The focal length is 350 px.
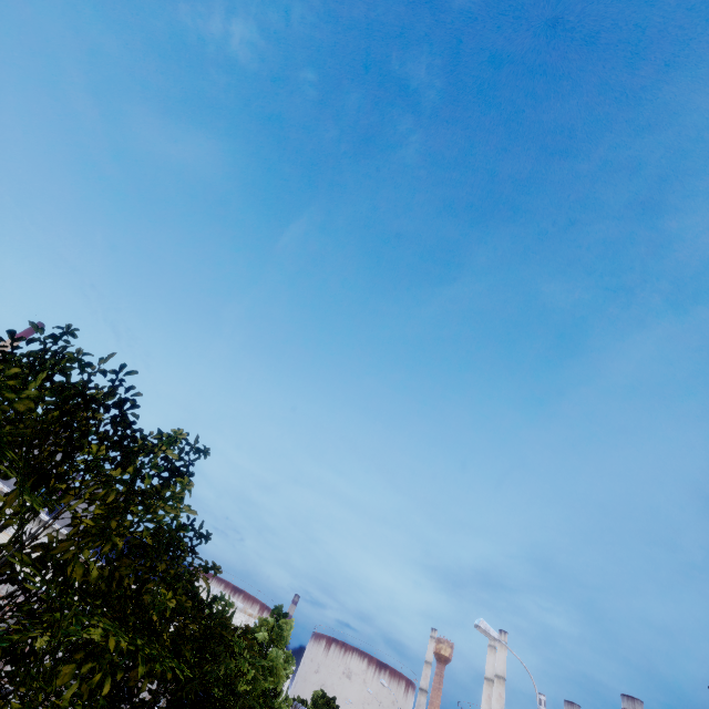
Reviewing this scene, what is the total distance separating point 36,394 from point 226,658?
11323mm

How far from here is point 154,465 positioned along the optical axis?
478 cm

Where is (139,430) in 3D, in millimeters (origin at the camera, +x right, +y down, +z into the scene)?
(-2859, 1007, 4703)

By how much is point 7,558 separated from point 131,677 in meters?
2.14

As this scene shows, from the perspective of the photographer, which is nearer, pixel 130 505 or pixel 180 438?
pixel 130 505

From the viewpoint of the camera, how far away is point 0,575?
4000 mm

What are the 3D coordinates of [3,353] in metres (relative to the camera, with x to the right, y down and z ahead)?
(-4.86, -0.01, 4.91)

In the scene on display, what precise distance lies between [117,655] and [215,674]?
8.76 m

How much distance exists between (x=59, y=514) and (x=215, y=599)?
3210mm

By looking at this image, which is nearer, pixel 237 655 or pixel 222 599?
pixel 237 655

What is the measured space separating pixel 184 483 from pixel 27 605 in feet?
6.73

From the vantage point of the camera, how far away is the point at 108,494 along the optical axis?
4.54 meters

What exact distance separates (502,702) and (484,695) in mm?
7530

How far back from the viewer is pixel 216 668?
10.8 metres

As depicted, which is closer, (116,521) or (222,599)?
(116,521)

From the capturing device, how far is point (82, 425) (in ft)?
14.1

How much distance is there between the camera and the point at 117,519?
4082mm

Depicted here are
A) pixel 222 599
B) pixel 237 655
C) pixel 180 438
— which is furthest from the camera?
pixel 222 599

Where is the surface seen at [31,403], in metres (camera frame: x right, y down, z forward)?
(-4.05, 0.62, 4.45)

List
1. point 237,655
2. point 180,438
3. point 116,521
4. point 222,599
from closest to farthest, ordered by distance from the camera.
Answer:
1. point 116,521
2. point 180,438
3. point 237,655
4. point 222,599

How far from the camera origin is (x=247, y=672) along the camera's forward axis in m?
12.0

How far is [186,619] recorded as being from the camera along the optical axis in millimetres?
5027

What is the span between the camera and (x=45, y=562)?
4027 millimetres
